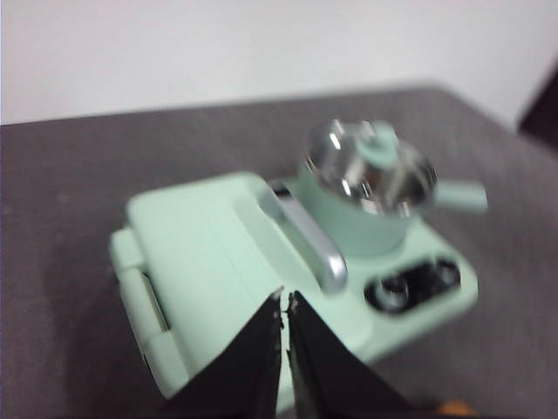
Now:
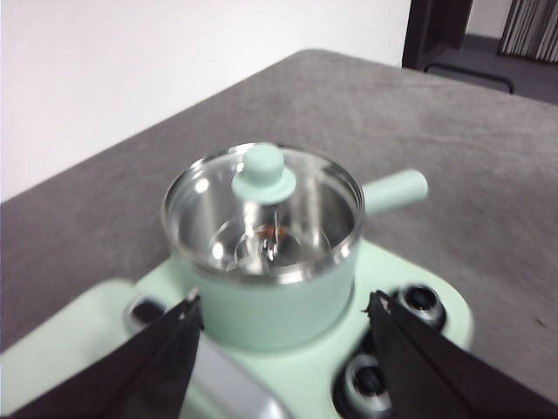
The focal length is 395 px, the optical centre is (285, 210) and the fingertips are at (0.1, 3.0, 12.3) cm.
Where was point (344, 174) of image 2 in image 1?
[431, 169]
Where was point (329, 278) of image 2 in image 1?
[392, 224]
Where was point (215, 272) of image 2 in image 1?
[329, 186]
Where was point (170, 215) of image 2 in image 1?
[310, 144]
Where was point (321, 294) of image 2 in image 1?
[382, 231]
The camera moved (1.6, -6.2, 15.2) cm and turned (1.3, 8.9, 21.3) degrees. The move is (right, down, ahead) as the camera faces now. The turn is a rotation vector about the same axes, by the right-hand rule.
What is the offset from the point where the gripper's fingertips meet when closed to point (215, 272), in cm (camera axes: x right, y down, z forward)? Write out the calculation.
Match in image 1: (329, 186)
Lens distortion: small
With the camera's turn undone = (329, 186) rotated by (-1.3, -8.9, -21.3) degrees = (259, 192)
Disparity in y = 192 - 272 = -80 px
Pixels from centre = 192 - 210 = -18 px
Depth = (focal length × move down - pixels from centre × move ahead) / disparity = (395 × (-6.2) - (-18) × 15.2) / (-80) = (-2449 - (-273.6)) / (-80) = -2175.4 / (-80) = 27.2 cm
Right of the camera = (x - centre x) × depth / focal length = (215 - 285) × 27.2 / 395 = -4.8 cm
Down from the camera = (y - centre y) × depth / focal length = (272 - 210) × 27.2 / 395 = 4.3 cm
From the fingertips = (right, down, depth) - fingertips = (-4.8, 4.3, 27.2) - (0.1, 3.0, 12.3) = (-4.9, 1.3, 14.9) cm
Between the fingers? no
